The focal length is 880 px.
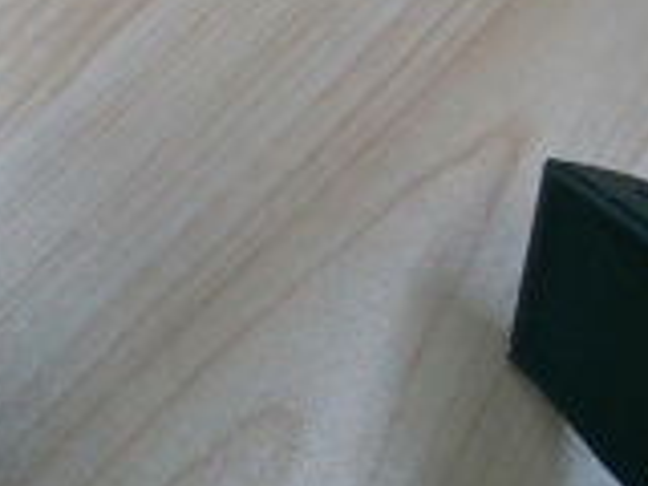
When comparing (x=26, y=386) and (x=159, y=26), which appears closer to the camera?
(x=26, y=386)

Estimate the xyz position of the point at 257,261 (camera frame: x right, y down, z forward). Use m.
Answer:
(-0.009, 0.002, 0.110)

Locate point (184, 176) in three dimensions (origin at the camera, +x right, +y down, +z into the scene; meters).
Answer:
(-0.018, -0.009, 0.112)

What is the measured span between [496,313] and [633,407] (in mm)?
32

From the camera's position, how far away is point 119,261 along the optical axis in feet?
0.346

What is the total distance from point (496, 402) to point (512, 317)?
0.011m

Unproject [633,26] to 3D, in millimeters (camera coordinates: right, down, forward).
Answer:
(43, -31, 137)

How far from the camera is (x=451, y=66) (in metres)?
0.128

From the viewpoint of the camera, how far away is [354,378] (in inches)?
4.18

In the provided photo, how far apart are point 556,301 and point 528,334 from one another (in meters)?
0.016

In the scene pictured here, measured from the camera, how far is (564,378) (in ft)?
0.305

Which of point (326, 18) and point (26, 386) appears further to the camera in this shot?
point (326, 18)

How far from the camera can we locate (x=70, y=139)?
111mm

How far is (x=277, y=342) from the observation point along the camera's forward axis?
10.6 cm

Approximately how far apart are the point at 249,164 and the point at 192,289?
1.9cm

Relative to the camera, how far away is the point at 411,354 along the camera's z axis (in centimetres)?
10.9

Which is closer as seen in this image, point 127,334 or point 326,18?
point 127,334

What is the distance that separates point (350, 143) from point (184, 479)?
0.049 metres

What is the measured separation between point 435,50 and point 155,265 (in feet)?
0.168

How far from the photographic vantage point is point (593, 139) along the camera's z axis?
127 mm

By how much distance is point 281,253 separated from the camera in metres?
0.111
